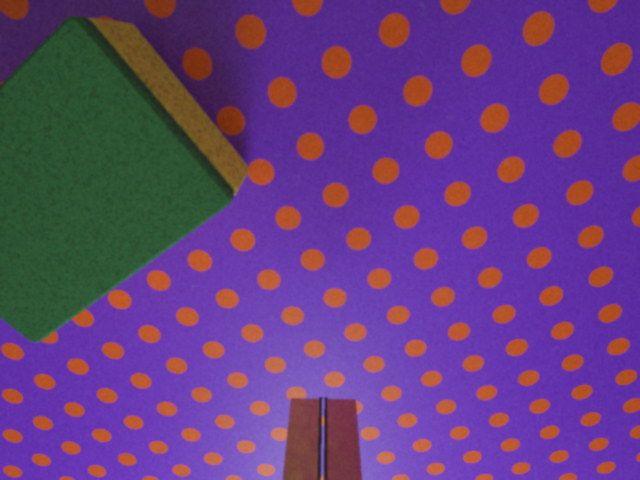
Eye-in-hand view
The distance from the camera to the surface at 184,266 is 0.156 m.
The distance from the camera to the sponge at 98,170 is 0.107 m.
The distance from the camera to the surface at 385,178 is 0.141 m.
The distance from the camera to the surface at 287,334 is 0.170 m.
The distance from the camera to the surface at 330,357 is 0.175 m.
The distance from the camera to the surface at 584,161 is 0.139 m.
